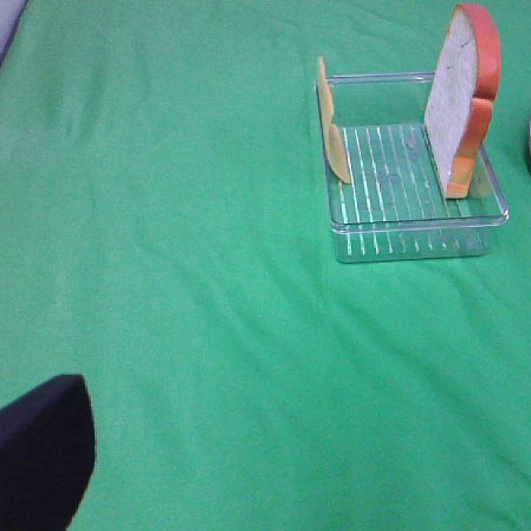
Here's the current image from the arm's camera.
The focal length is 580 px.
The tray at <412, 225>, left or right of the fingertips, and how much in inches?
Right by 2.7 inches
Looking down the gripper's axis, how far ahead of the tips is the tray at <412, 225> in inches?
About 12.3 inches
